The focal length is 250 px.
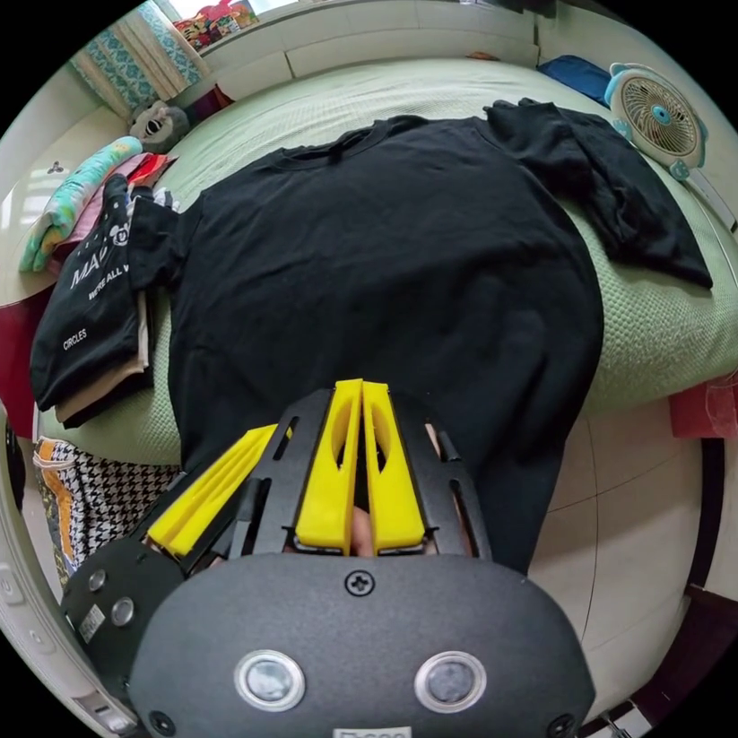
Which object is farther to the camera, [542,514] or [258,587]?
[542,514]

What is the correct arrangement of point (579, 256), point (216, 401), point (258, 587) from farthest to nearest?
point (216, 401), point (579, 256), point (258, 587)

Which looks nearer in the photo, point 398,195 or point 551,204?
point 551,204

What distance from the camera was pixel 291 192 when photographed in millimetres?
317

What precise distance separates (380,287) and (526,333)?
0.460 feet

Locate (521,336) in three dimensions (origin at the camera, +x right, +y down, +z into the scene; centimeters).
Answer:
(13.1, -3.0, 19.3)

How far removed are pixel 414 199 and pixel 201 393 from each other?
0.349 meters

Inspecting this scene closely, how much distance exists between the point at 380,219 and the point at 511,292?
168mm

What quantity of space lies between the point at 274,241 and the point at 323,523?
331 mm

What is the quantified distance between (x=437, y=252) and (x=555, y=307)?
0.124 meters

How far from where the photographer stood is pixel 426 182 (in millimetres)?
270

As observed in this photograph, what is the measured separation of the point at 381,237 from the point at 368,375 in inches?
6.08

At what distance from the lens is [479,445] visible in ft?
0.585

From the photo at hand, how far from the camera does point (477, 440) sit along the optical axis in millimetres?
179

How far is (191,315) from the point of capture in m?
0.294

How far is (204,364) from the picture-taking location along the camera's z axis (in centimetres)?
27.3

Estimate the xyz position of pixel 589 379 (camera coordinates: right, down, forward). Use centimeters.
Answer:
(20.9, 0.5, 18.2)

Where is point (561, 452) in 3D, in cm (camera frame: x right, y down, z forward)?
(17.4, 7.1, 17.6)

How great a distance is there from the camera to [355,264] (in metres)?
0.251

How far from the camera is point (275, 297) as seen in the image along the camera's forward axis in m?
0.265

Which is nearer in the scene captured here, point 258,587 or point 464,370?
point 258,587

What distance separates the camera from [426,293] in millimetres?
222

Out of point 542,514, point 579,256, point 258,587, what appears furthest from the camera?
point 579,256
